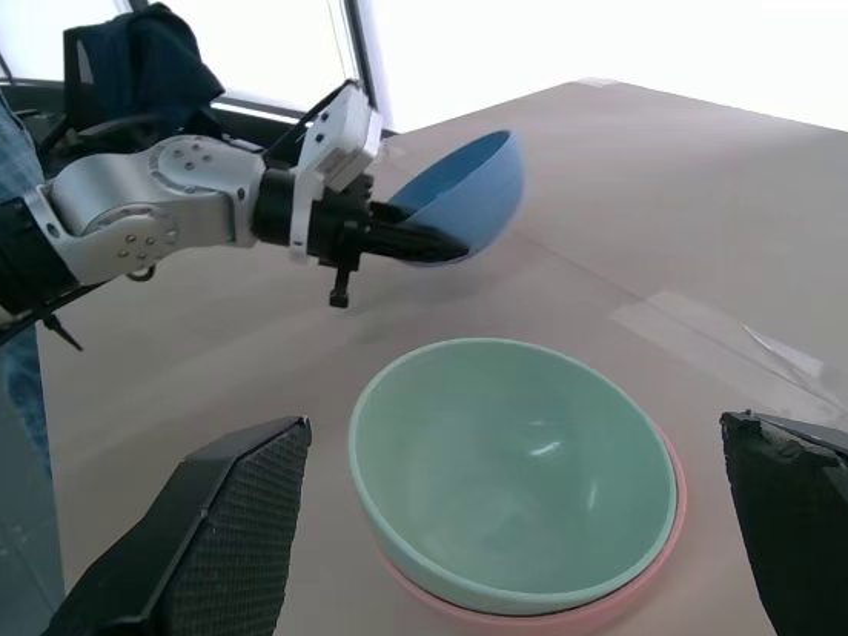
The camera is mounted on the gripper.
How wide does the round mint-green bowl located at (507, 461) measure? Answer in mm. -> About 127 millimeters, judging by the image.
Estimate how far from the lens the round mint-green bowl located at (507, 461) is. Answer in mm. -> Around 290 millimeters.
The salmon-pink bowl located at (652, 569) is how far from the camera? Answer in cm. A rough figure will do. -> The depth is 22 centimeters.
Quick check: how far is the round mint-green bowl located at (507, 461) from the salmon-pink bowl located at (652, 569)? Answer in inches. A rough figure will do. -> ~3 inches
